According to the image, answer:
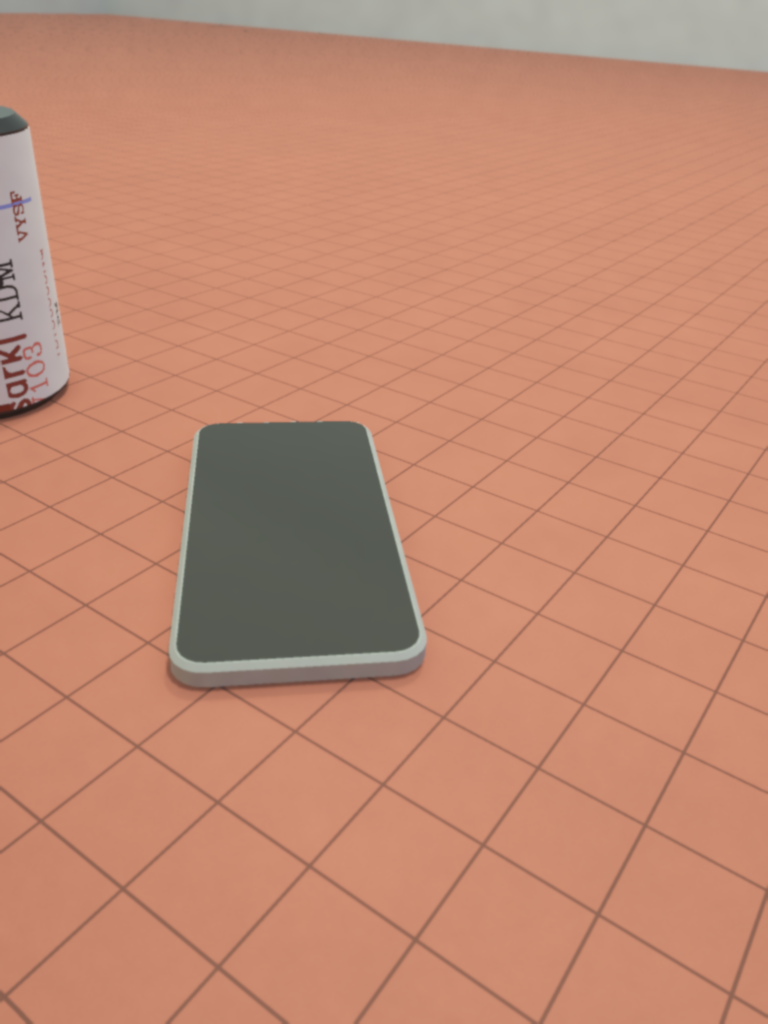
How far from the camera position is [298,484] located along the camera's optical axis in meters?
0.290

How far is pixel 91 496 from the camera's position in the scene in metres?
0.293

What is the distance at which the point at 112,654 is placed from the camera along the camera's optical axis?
225 mm

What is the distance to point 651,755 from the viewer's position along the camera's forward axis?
204 millimetres

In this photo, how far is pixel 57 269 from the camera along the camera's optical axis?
0.515 metres

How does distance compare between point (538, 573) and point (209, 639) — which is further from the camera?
point (538, 573)

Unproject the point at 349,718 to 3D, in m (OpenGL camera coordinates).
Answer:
(-0.009, -0.052, -0.210)

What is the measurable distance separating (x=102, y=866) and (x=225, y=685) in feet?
0.179

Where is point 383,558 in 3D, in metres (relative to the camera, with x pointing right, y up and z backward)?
(0.000, -0.014, -0.255)

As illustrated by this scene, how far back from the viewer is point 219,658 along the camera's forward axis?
0.214 m

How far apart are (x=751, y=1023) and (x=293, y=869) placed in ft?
0.295

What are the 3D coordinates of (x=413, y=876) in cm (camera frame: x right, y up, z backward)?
(0.6, -7.5, -17.3)

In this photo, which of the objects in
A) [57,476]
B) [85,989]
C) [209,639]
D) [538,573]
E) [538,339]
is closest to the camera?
[85,989]

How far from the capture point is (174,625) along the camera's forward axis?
0.739 feet

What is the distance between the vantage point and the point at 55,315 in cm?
34.7

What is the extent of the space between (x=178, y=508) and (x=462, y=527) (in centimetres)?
9.8

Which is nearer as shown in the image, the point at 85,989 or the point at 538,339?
the point at 85,989

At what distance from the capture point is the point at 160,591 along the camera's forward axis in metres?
0.250

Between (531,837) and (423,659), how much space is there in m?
0.058

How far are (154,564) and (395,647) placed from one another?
0.285 ft

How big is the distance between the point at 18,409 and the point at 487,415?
195 mm

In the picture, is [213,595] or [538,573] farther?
[538,573]

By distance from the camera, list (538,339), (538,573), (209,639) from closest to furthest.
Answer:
(209,639), (538,573), (538,339)
